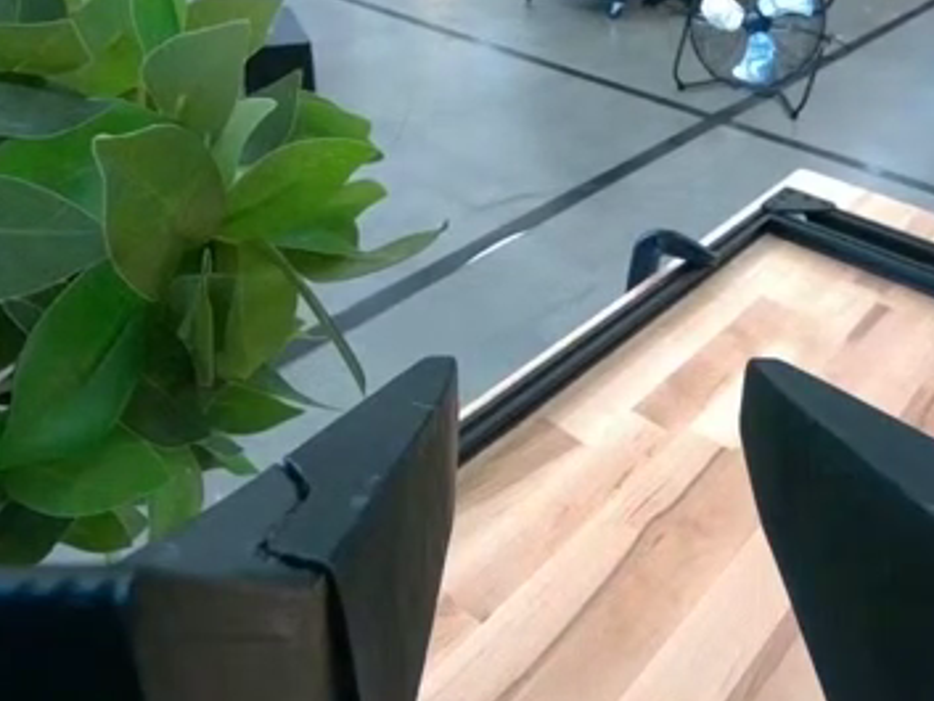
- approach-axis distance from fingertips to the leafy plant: 3.7cm.
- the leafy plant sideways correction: 9.4cm to the left.
